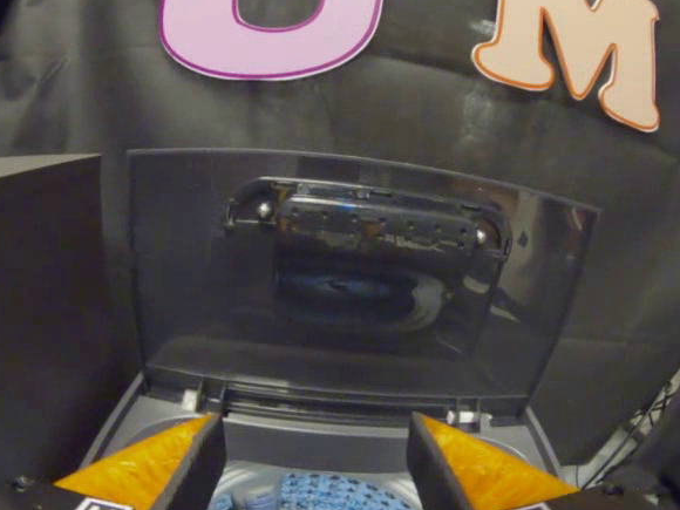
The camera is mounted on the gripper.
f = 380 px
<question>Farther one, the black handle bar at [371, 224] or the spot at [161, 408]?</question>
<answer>the spot at [161, 408]</answer>
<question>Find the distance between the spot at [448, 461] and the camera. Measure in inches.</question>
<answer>4.0 inches</answer>
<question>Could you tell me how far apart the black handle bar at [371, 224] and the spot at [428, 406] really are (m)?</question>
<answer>0.188 meters</answer>
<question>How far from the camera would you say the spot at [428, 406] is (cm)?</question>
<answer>29.7 centimeters</answer>
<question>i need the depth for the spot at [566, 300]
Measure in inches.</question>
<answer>10.4 inches</answer>
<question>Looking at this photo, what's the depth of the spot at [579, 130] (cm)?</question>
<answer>38.3 centimeters</answer>
